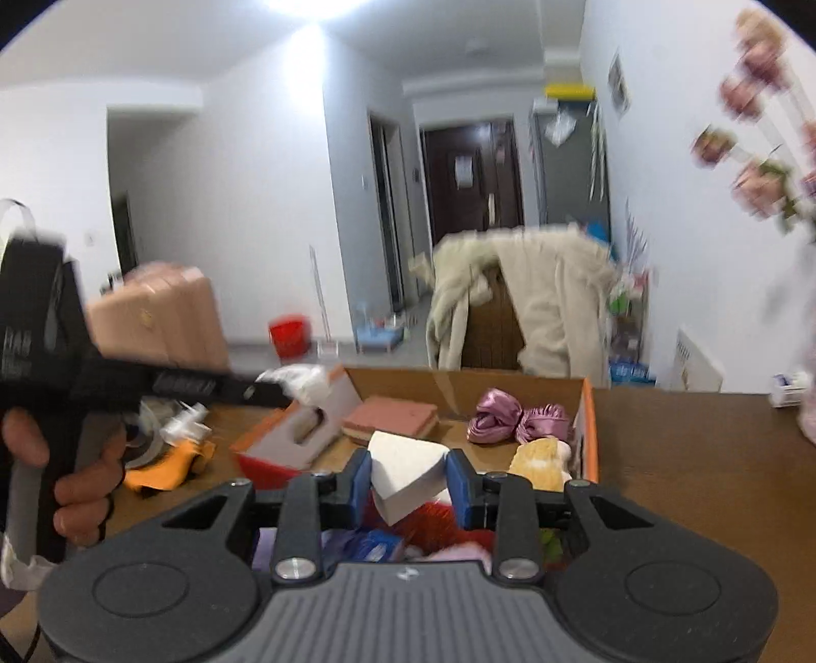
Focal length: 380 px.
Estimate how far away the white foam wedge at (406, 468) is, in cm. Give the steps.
True size ≈ 3.0 cm
Endpoints: (403, 517), (409, 438)
Apparent size = √((409 − 403)² + (517 − 438)²) = 79 px
Distance = focal length × true size ÷ apparent size = 380 × 3.0 ÷ 79 = 14.4 cm
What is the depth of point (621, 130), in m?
1.61
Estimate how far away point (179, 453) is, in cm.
43.2
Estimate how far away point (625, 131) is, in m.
1.54
